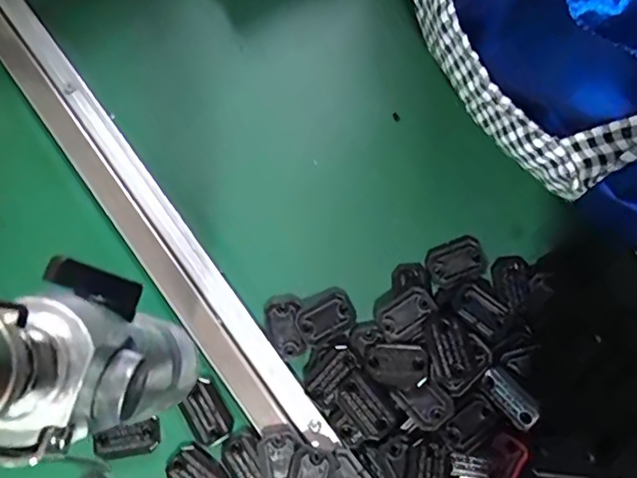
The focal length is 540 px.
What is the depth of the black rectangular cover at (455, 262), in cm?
38.7
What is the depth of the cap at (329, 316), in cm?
37.3
